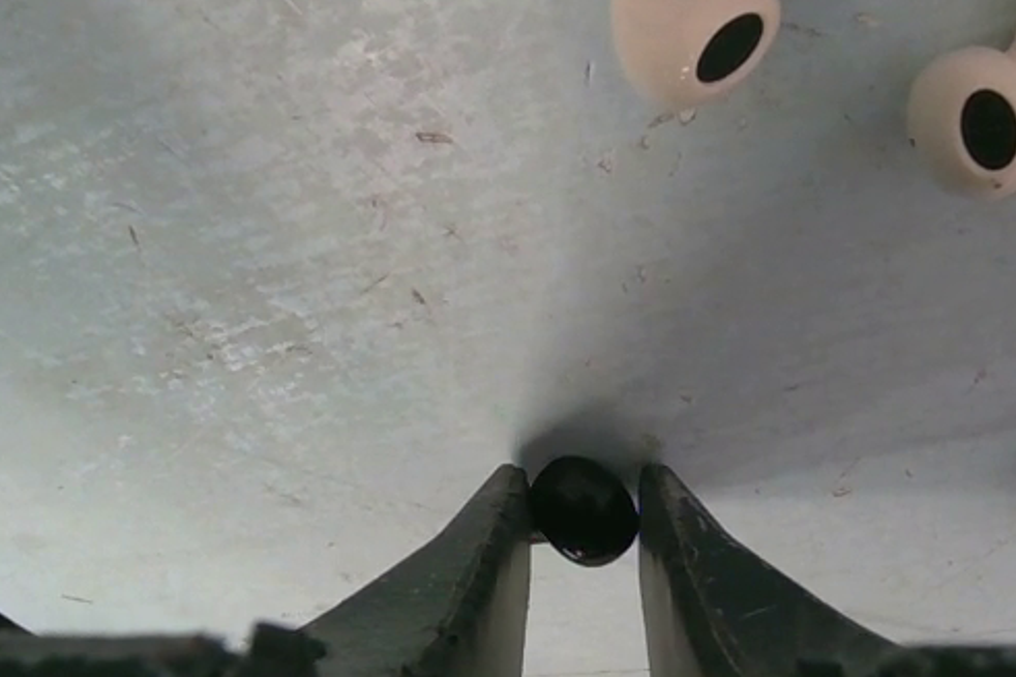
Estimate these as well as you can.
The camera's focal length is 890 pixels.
How wide do my fingers need to spread to hold the black stemmed earbud at (580, 499) (inches)? Digits only.
Answer:
0.6
Work out which of the black stemmed earbud at (580, 499) and the whitish earbud at (696, 9) is closer to the camera.
Answer:
whitish earbud
I'm wondering how far the black stemmed earbud at (580, 499) is from the whitish earbud at (696, 9). Use inches. Digits only.
Answer:
3.2
